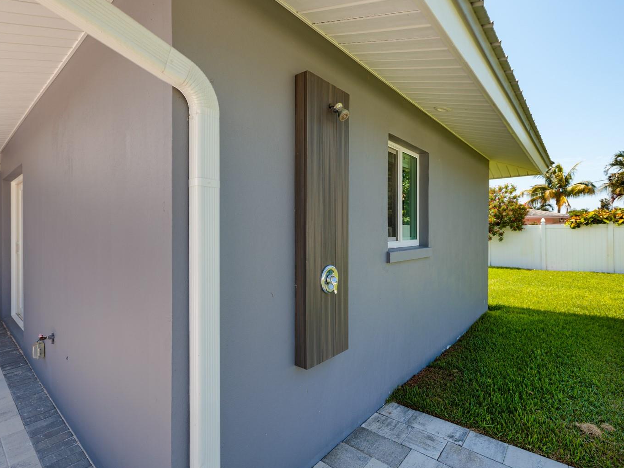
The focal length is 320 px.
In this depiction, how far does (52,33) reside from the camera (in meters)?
2.18

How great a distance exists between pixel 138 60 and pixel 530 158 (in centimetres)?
602

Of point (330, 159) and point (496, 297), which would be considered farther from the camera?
point (496, 297)

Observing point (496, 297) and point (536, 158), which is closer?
point (536, 158)

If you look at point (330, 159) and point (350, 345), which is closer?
point (330, 159)

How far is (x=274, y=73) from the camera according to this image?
78.6 inches

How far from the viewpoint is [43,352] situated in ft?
10.6

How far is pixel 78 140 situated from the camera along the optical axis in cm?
249

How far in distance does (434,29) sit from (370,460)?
295 cm

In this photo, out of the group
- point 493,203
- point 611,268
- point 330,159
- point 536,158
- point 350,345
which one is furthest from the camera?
point 493,203

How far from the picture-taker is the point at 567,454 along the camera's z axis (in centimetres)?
246

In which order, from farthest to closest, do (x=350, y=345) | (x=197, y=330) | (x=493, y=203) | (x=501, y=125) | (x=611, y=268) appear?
1. (x=493, y=203)
2. (x=611, y=268)
3. (x=501, y=125)
4. (x=350, y=345)
5. (x=197, y=330)

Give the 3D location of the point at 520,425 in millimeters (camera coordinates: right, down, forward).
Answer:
(1809, 1658, 2801)

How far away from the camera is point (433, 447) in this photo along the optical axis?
2.55 m

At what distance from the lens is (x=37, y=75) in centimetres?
283

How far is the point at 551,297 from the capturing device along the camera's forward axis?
7.99 metres

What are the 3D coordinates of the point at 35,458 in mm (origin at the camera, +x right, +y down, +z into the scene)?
(-2075, 1688, 2380)

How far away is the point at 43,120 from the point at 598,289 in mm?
12372

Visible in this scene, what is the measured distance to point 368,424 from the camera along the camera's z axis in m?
2.87

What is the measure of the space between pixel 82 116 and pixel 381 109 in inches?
99.3

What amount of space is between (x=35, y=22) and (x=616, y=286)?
42.8ft

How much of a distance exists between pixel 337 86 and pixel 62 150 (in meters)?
2.44

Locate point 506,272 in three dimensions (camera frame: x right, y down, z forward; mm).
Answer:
(7551, 1503, 12566)
